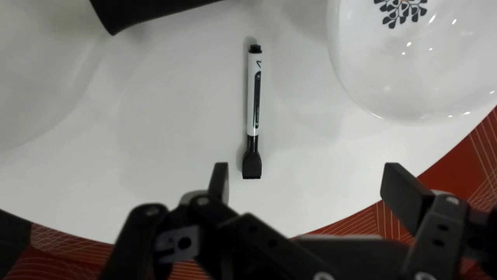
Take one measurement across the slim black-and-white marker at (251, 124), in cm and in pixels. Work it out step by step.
Actual size ≈ 12.5 cm
Edges: (251, 179), (252, 43)
Size in the image = √((252 - 251)² + (179 - 43)²) = 136 px
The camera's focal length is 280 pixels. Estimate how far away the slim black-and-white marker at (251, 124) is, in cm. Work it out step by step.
Depth = focal length × actual size / size in the image = 280 × 12.5 / 136 = 25.7 cm
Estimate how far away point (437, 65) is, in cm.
22.6
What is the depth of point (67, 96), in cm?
20.7
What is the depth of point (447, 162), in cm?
63.5
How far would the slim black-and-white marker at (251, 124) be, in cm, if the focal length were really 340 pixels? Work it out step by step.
Depth = focal length × actual size / size in the image = 340 × 12.5 / 136 = 31.2 cm
